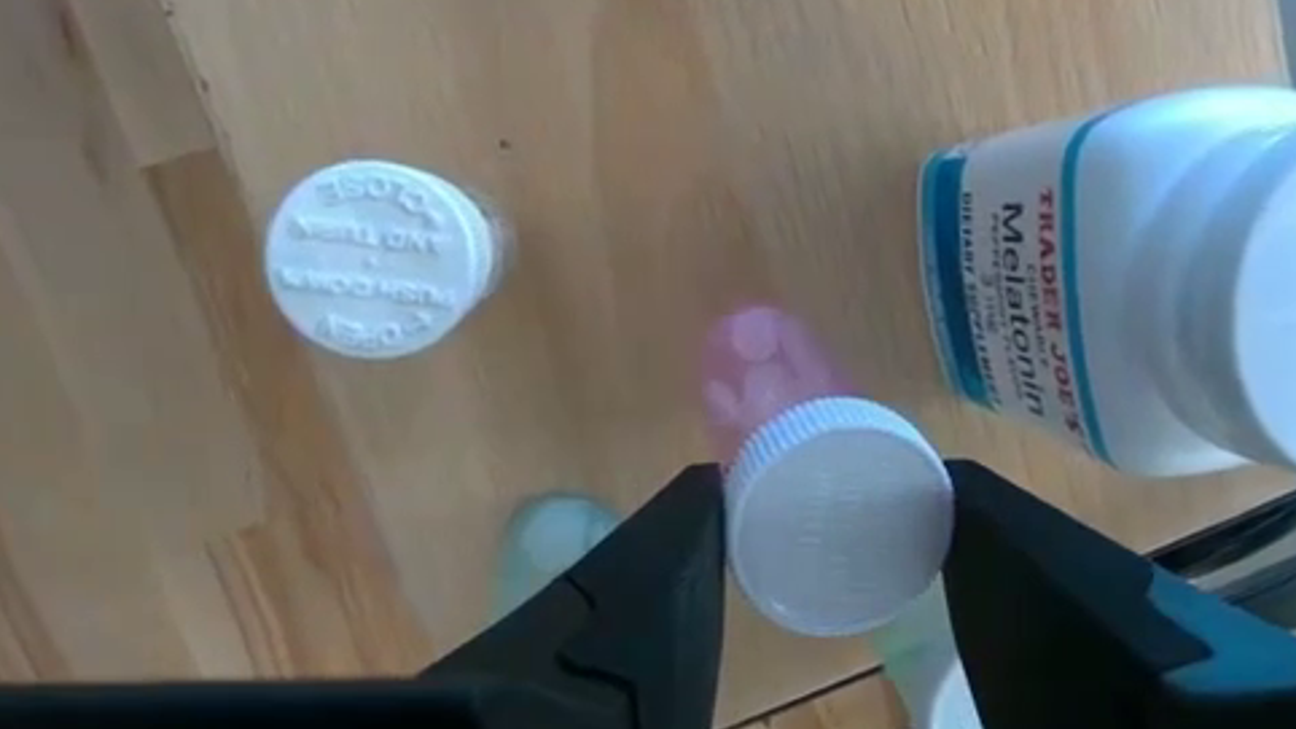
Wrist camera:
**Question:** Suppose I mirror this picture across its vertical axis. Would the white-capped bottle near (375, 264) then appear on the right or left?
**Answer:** Right.

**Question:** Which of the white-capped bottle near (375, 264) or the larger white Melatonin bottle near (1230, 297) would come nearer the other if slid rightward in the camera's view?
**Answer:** The white-capped bottle.

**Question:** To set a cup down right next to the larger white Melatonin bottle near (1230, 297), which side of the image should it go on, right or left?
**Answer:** Right.

